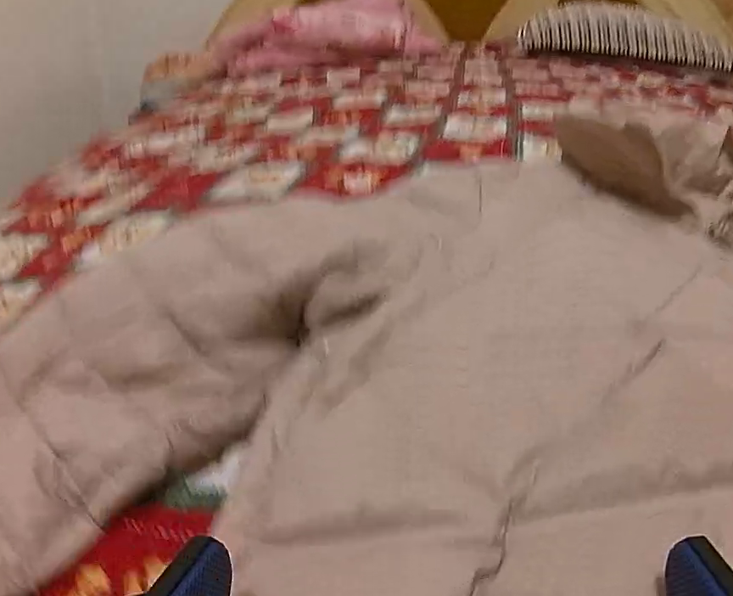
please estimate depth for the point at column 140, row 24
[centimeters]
169.0 cm.
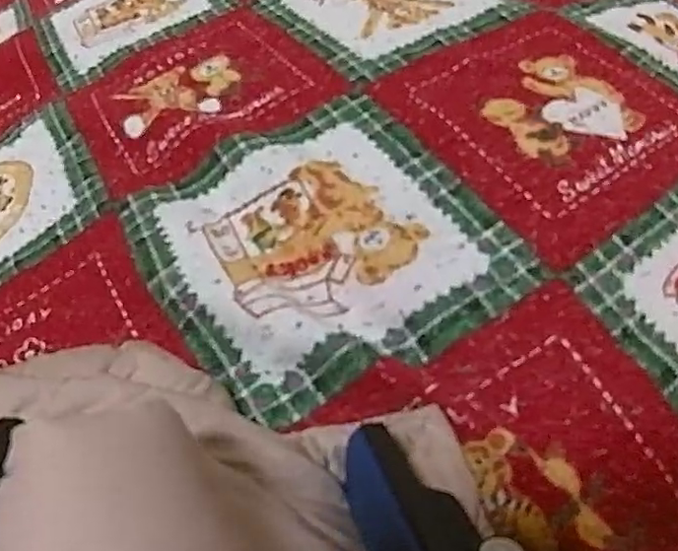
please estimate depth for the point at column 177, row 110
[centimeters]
19.7 cm.
